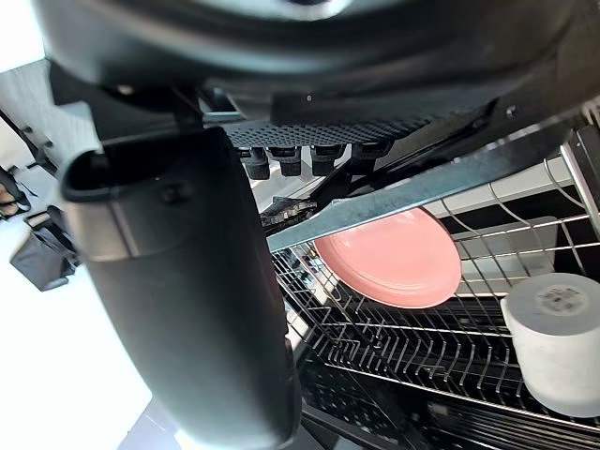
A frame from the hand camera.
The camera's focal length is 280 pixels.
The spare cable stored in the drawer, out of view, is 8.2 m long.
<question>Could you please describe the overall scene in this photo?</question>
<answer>The view looks past dark gripper parts into a wire rack that resembles a dishwasher rack. A pink dish rests in the rack, and a white cup-like item sits upside down at the right. The left side of the background is very bright and washed out.</answer>
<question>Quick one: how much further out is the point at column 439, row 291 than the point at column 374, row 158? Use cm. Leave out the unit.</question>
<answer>23.7</answer>
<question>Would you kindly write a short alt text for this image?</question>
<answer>A robot gripper's view of a wire dish rack holding a pink dish and a white cup-like item.</answer>
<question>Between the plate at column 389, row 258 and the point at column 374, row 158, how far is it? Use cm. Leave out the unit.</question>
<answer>29.5</answer>
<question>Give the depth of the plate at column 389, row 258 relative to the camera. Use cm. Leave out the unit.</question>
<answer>38.6</answer>
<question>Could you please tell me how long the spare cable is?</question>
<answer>It is 8.2 m long.</answer>
